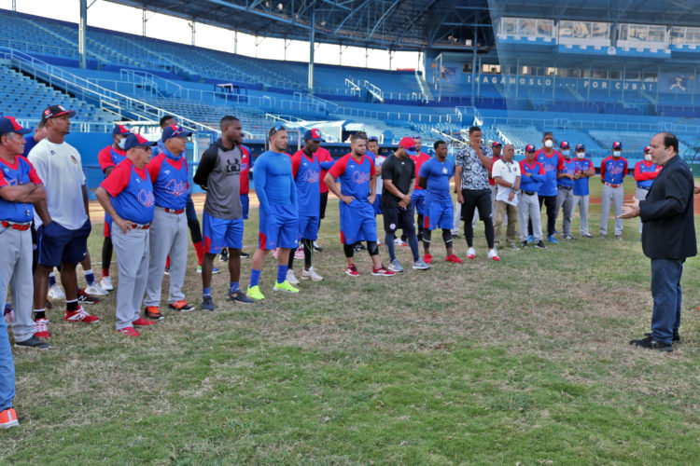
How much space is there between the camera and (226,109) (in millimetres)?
34219

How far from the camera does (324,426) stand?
12.4ft

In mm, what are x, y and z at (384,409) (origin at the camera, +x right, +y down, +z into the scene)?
(242, 1255, 4055)

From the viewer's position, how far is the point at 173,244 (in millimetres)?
6461

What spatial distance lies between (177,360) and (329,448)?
2.10 meters

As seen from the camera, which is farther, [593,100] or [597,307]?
[593,100]

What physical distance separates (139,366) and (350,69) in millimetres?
54745

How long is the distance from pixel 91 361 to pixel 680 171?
218 inches

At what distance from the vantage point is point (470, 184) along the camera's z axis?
9820 millimetres

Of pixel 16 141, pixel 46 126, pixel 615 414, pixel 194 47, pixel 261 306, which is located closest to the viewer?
pixel 615 414

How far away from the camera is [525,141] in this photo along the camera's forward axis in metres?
44.6

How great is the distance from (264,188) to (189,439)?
4.10 metres

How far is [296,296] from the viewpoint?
7.42 meters

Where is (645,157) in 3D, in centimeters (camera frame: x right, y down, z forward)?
(630, -160, 1219)

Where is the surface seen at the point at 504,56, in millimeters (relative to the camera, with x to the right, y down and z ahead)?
(13843, -15851, 51219)

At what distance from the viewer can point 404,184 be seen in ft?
29.8

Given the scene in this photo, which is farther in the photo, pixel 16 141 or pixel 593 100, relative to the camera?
pixel 593 100

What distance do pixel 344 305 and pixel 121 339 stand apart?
2.58 m

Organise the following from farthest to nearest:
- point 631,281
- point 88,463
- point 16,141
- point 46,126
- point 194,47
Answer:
point 194,47 → point 631,281 → point 46,126 → point 16,141 → point 88,463

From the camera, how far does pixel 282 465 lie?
332 centimetres

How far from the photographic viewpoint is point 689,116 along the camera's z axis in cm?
5156

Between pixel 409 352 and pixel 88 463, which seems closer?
pixel 88 463

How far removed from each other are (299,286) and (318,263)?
1.72 m
